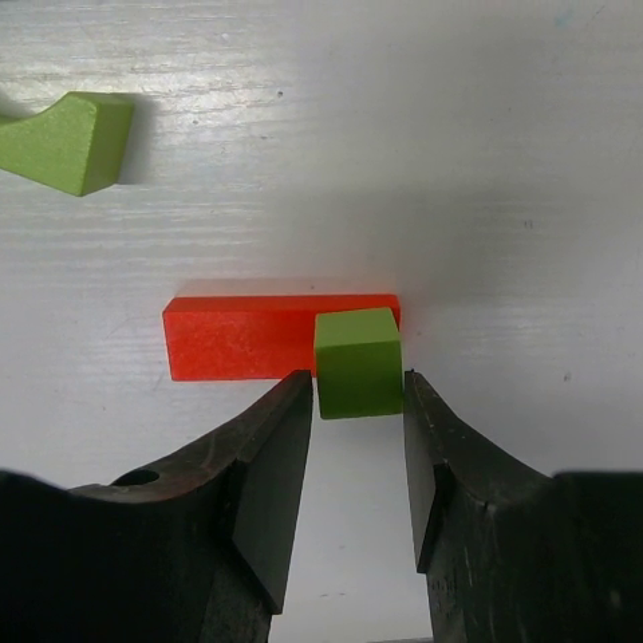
If the red block at (x=220, y=338) were pushed toward the left edge of the photo, would it get horizontally farther from the small green cube at (x=356, y=342)?
Yes.
Cutting the print down the middle and keeping only the right piece, would you still have most of the red block at (x=220, y=338)?
No.
If the green curved block at (x=67, y=148) and the small green cube at (x=356, y=342) swapped places, which one would move leftward in the picture, the small green cube at (x=356, y=342) or the green curved block at (x=67, y=148)?
The small green cube.
